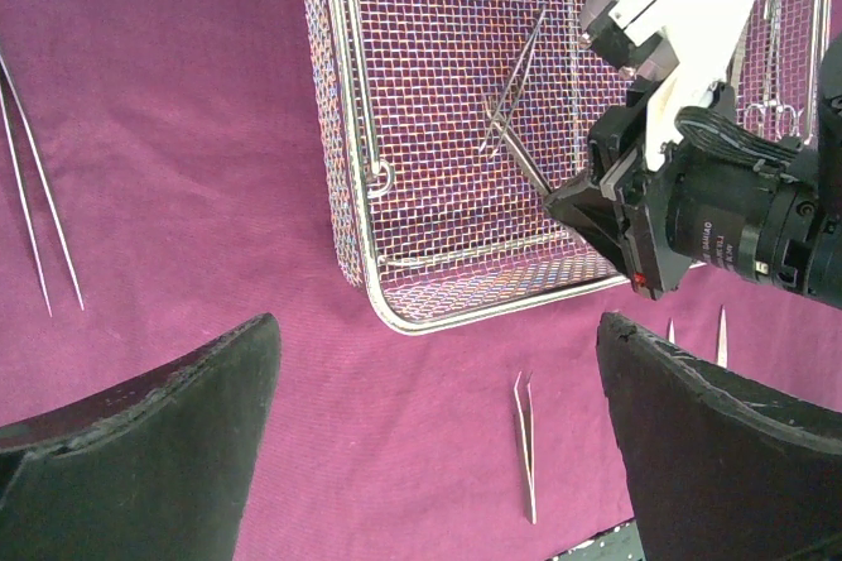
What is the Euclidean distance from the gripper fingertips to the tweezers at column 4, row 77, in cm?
Estimated at 21.3 cm.
